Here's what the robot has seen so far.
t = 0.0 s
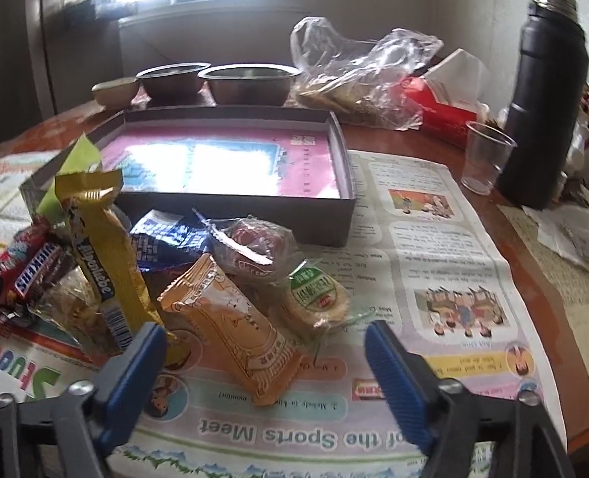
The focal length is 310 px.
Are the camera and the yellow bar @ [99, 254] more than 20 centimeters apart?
no
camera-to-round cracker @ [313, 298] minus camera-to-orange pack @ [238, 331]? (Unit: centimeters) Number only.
2.2
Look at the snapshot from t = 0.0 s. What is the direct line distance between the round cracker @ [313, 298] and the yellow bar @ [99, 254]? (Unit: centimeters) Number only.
11.0
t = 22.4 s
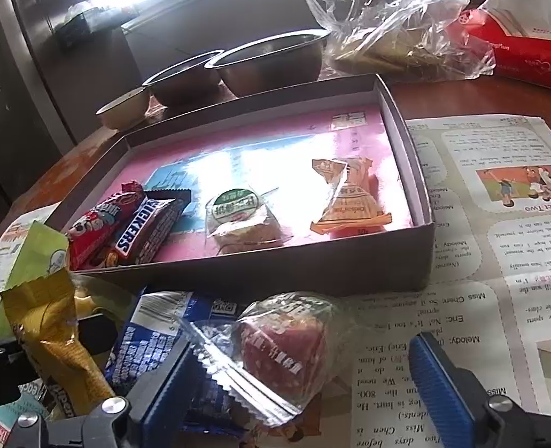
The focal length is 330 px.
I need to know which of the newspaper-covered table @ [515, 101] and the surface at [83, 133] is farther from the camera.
surface at [83, 133]
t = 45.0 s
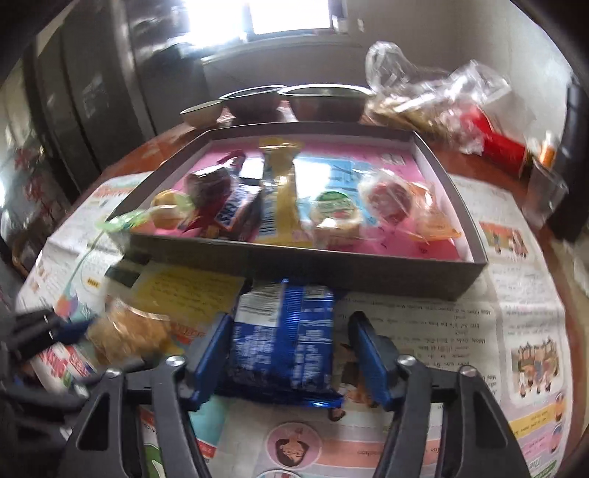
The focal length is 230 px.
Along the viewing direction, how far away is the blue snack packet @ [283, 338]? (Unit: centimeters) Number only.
9.8
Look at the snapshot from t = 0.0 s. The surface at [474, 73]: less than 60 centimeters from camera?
yes
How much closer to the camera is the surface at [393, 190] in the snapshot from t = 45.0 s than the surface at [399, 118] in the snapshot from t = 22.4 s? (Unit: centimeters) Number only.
7.5
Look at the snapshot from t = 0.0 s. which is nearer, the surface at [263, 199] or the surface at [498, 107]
surface at [263, 199]
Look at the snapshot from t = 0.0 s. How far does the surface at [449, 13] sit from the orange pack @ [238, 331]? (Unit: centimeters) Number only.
149.9
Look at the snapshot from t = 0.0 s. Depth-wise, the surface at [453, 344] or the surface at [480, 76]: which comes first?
surface at [453, 344]
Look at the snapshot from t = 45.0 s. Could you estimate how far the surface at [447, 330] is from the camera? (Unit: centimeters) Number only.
11.1
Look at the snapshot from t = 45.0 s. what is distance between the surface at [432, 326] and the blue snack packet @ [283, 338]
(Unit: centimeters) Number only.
9.1
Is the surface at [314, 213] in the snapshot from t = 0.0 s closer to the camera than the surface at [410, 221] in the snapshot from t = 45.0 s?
no
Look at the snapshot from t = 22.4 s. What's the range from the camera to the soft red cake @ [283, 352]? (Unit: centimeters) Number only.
9.4
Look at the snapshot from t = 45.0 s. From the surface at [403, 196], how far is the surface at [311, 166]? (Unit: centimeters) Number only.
13.0
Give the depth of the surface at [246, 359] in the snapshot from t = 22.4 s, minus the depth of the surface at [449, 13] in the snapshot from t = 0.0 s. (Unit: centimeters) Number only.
-84.1
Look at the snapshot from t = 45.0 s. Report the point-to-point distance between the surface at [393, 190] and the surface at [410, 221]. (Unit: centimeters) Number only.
2.4
